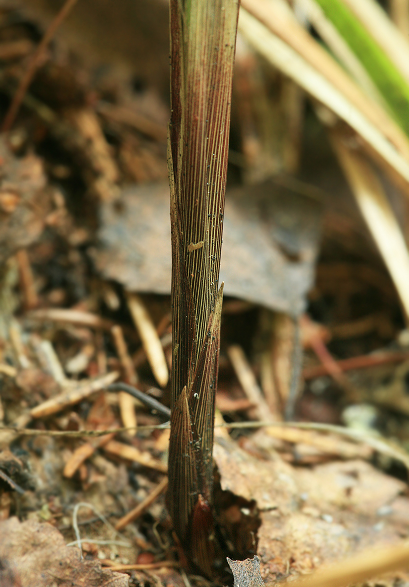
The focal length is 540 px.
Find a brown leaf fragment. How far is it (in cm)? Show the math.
Location: (245, 250)
Edge pixels: (99, 237), (315, 248)
Size in pixels = sqrt((315 - 99)**2 + (248 - 237)**2) = 216 px
Physical size ~ 3.5 cm
Distance from the camera = focal length * physical size / size in pixels = 540 * 3.5 / 216 = 8.8 cm
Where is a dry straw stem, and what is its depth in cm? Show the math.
Location: (149, 338)
Edge pixels: (131, 293), (165, 384)
Size in pixels = sqrt((165 - 131)**2 + (384 - 293)**2) = 97 px
Physical size ~ 1.4 cm
Distance from the camera = focal length * physical size / size in pixels = 540 * 1.4 / 97 = 7.8 cm
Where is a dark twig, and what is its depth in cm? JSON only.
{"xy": [141, 397], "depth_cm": 6.8}
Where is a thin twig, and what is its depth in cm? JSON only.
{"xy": [142, 505], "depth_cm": 6.4}
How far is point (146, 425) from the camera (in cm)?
7.0
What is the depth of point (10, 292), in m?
0.081
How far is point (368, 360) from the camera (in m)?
0.095
